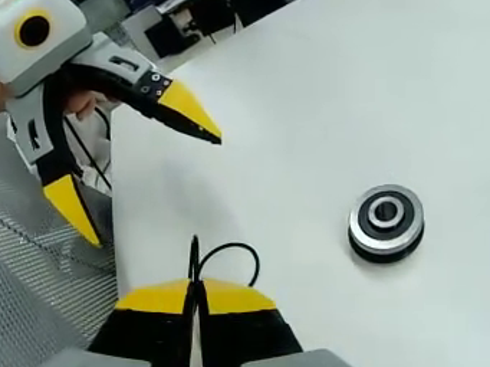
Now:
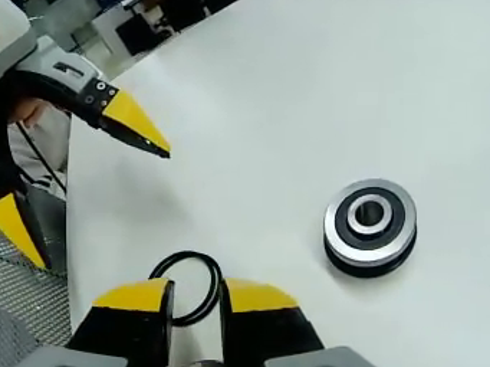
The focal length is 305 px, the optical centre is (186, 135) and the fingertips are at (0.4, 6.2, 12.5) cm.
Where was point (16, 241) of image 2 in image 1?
[74, 221]
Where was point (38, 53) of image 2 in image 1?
[93, 48]
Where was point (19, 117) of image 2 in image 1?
[72, 109]
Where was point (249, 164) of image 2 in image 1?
[284, 166]
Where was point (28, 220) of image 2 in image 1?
[84, 202]
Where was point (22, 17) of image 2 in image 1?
[78, 14]
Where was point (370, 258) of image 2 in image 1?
[385, 247]
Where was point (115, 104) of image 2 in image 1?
[169, 93]
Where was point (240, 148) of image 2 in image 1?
[276, 151]
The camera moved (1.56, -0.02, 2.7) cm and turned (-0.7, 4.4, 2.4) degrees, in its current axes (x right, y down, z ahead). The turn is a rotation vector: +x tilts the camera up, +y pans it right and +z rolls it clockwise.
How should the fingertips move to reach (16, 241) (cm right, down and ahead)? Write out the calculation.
In image 1: (74, 221)
Lens distortion: too large to triangulate
Estimated depth: about 14.2 cm
Right of the camera: about -9.4 cm
Down from the camera: about 5.8 cm
From the fingertips = (right, down, depth) - fingertips = (-9.4, 5.8, 14.2) - (0.4, 6.2, 12.5) = (-9.8, -0.4, 1.7) cm
Between the fingers? no
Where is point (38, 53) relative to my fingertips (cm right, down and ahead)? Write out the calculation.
In image 1: (93, 48)
Lens distortion: too large to triangulate
Estimated depth: about 19.5 cm
Right of the camera: about -10.7 cm
Down from the camera: about -5.9 cm
From the fingertips = (right, down, depth) - fingertips = (-10.7, -5.9, 19.5) - (0.4, 6.2, 12.5) = (-11.1, -12.1, 7.0) cm
Between the fingers? no
